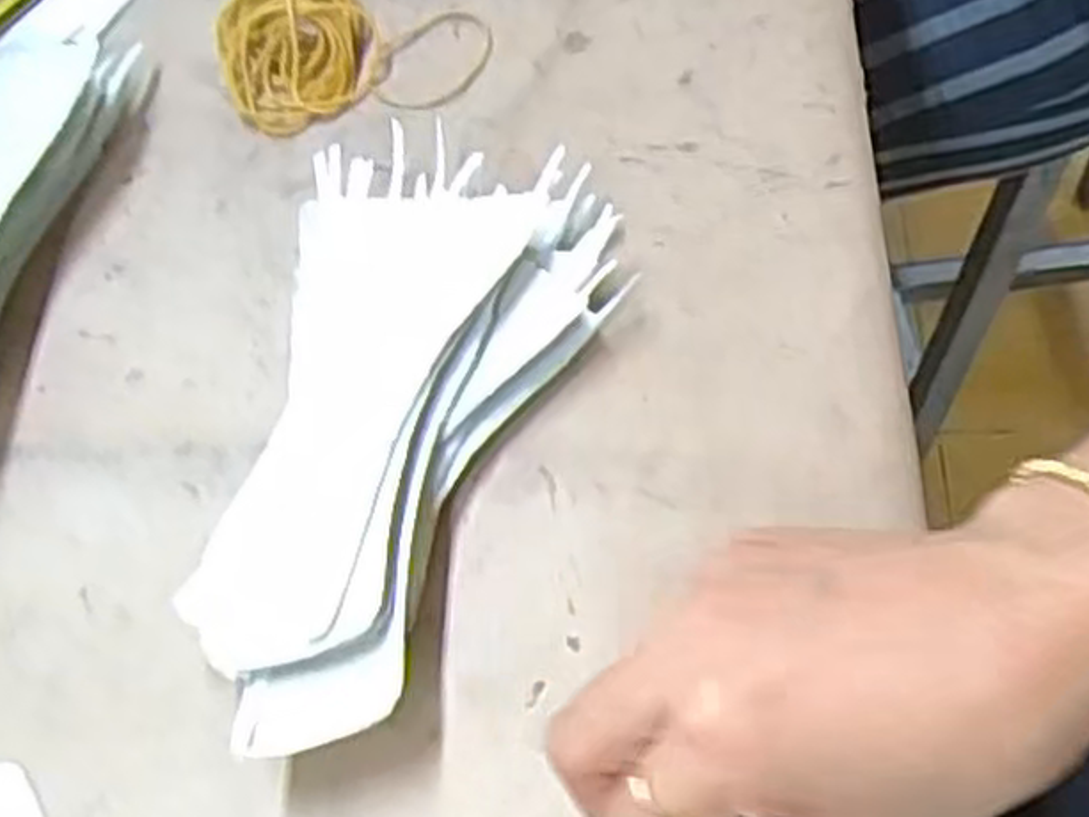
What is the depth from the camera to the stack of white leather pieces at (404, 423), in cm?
37.8
